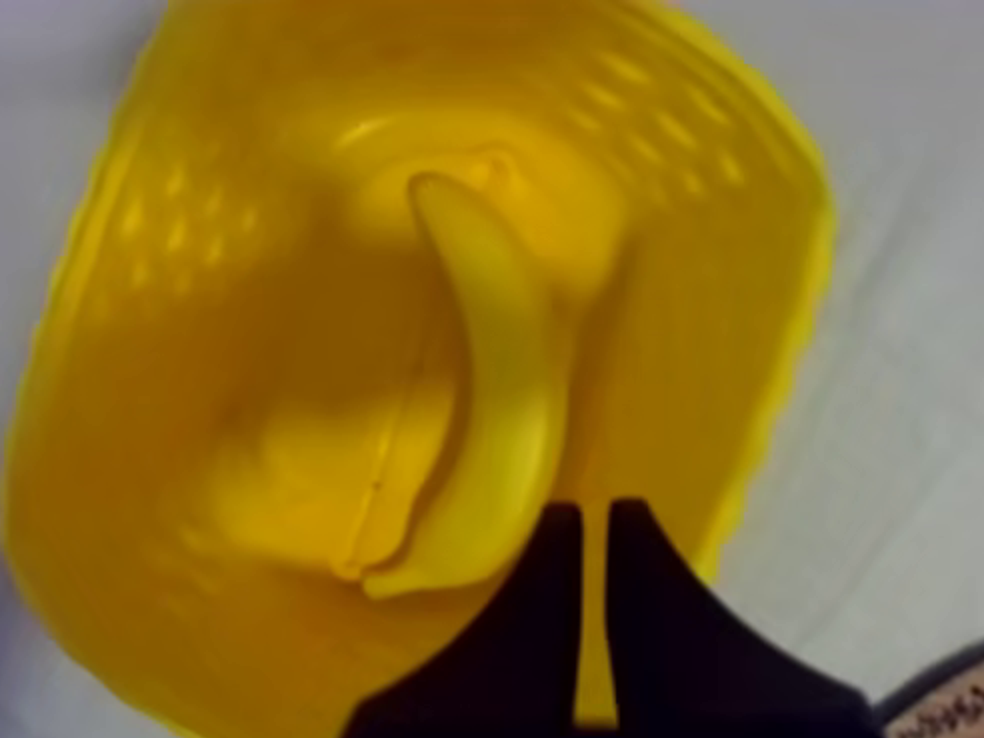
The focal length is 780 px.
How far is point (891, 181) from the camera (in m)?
0.315
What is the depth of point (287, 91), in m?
0.238
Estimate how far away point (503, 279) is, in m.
0.289
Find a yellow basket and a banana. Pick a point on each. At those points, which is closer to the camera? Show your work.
Yellow basket: pixel (761, 219), depth ~ 21.3 cm
Banana: pixel (493, 381), depth ~ 28.7 cm
Comparison: 21.3 < 28.7
Closer: yellow basket
